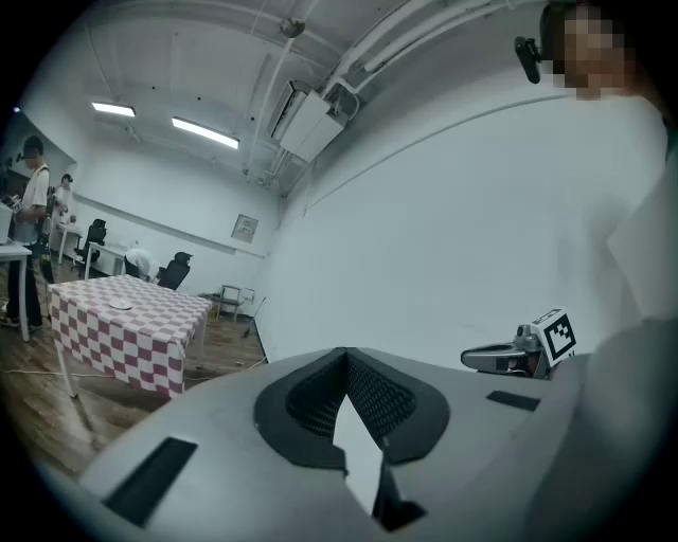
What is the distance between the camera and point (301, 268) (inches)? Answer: Around 65.5in.
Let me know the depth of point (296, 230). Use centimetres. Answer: Approximately 224.0cm.
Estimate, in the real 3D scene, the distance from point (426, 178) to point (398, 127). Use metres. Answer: It's about 0.685m.
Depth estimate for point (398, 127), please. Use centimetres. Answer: 94.7cm.
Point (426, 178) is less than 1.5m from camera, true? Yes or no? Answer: yes
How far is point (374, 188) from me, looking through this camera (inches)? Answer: Roughly 39.9in from the viewpoint.
